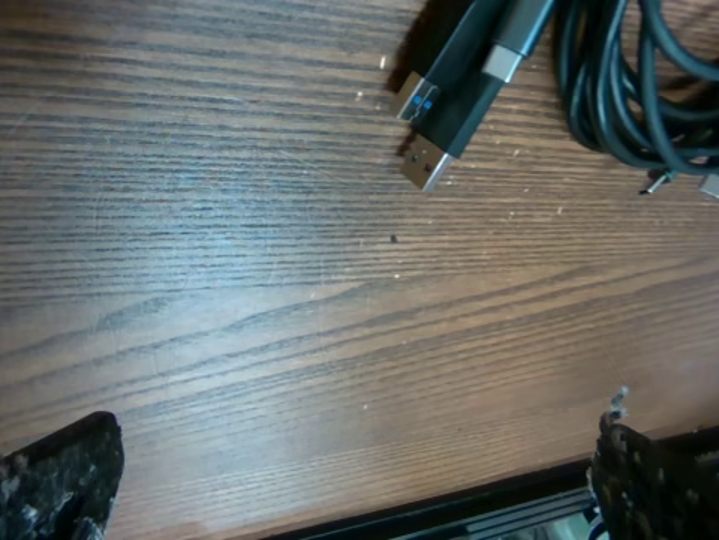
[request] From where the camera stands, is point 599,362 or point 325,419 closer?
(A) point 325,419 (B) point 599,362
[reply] A
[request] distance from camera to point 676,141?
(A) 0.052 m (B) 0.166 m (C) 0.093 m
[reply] B
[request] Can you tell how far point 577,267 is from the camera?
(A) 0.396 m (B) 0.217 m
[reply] B
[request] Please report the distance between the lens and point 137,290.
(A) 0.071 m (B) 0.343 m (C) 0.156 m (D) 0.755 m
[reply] C
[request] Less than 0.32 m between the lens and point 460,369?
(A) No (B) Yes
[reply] B
